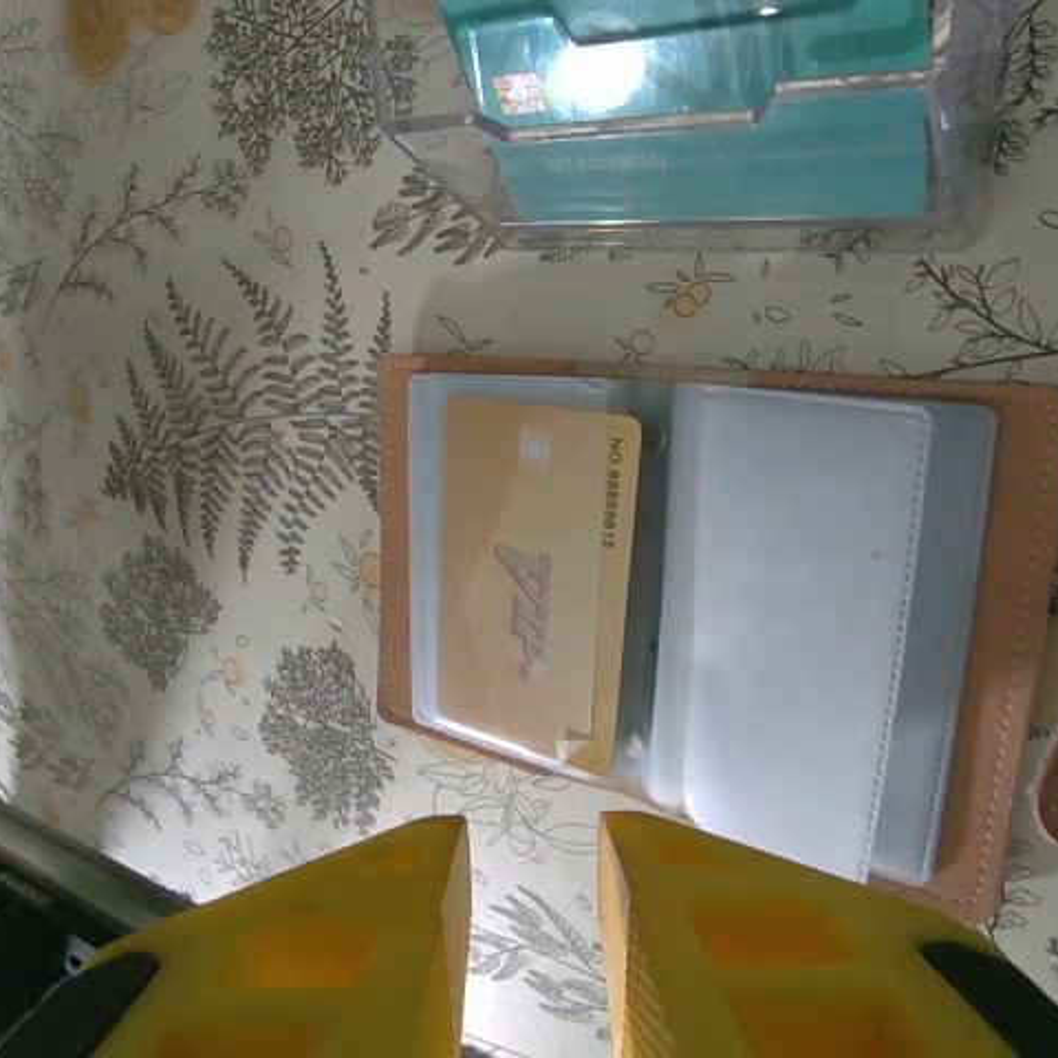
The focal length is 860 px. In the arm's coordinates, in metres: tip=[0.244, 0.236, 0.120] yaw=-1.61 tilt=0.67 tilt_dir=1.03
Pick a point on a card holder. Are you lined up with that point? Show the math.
Card holder: pixel (807, 620)
Going straight down, the gripper lands at: (806, 648)
Offset right in the picture: about 0.001 m
Offset up in the picture: about 0.006 m
Picture right, in the arm's axes = (cos(yaw), sin(yaw)) = (cos(-1.61), sin(-1.61)) = (-0.039, -0.999)
Picture up, in the arm's axes = (-sin(yaw), cos(yaw)) = (0.999, -0.039)
Move = offset right * picture right + offset up * picture up = 0.001 * (-0.039, -0.999) + 0.006 * (0.999, -0.039) = (0.006, -0.001) m
Target = tip + move = (0.244, 0.236) + (0.006, -0.001) = (0.250, 0.235) m
Distance to move = sqrt(0.006^2 + (-0.001)^2) = 0.006 m
Lined up (within 0.02 m)? 0.006 < 0.02, so yes
